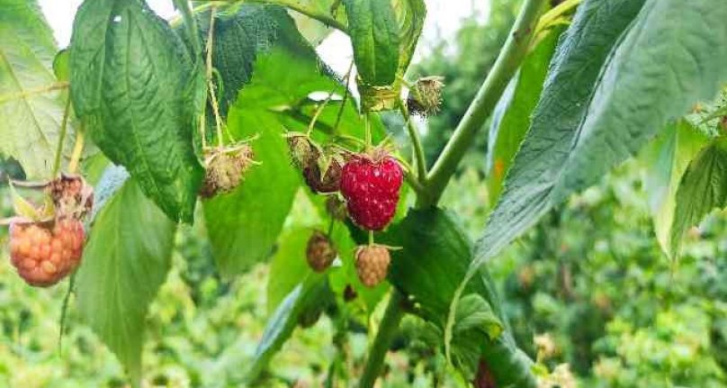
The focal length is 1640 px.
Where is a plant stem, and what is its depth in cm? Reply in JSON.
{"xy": [210, 80], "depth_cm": 45.8}
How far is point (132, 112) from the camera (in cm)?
42.4
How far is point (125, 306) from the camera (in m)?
0.608
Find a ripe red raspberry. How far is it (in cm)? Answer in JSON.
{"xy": [372, 190], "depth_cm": 49.5}
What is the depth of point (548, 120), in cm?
39.6
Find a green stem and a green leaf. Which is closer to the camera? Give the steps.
Green stem: at (61, 138), depth ≈ 45.5 cm
Green leaf: at (276, 173), depth ≈ 61.0 cm
Comparison: 45.5 < 61.0
Closer: green stem
